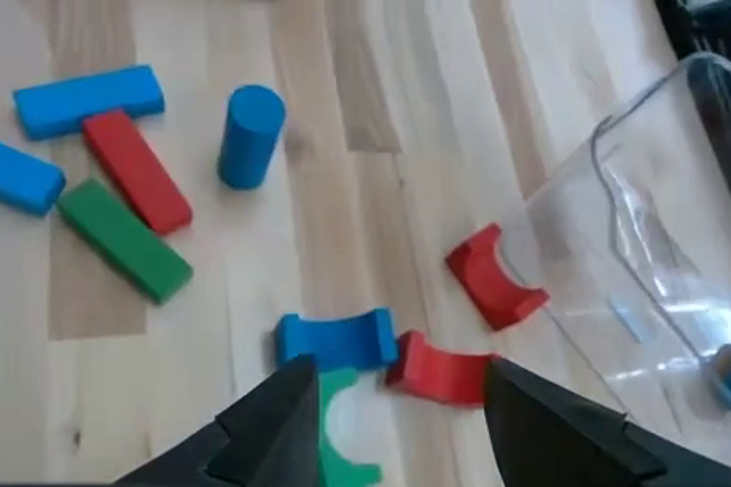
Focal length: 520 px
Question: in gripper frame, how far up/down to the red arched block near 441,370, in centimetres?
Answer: Down 9.7 cm

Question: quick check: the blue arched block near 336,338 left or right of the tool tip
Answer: Left

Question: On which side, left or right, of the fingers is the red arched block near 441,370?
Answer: Right

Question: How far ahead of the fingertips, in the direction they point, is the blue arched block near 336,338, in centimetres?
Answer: 16.8 cm

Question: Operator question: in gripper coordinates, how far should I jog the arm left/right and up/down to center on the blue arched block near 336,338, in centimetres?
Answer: Left 2.5 cm, down 7.3 cm

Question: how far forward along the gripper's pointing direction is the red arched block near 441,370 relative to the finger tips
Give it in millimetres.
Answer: 174 mm

